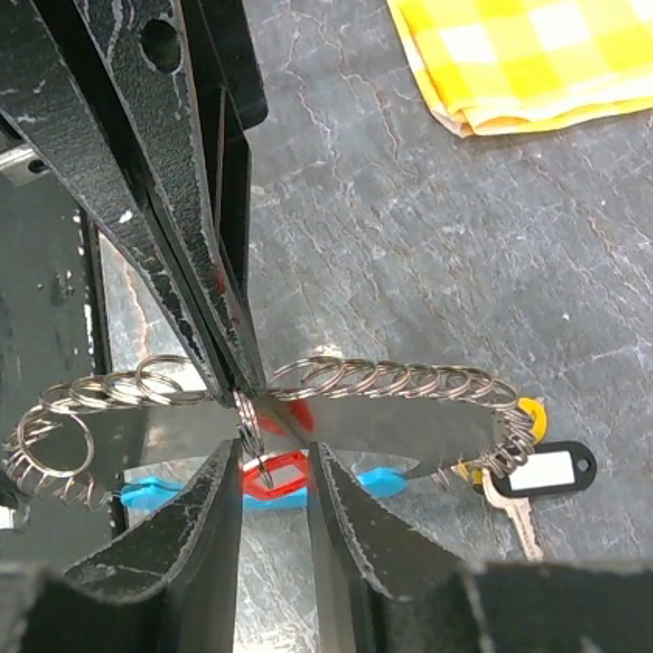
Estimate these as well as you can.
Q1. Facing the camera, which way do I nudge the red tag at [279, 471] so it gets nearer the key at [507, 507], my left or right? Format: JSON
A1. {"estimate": "left"}

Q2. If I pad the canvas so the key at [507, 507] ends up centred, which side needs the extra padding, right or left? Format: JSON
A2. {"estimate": "right"}

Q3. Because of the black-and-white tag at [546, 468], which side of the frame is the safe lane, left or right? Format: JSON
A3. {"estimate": "left"}

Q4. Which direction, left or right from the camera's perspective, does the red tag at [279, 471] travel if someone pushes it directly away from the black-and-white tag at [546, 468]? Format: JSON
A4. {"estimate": "left"}

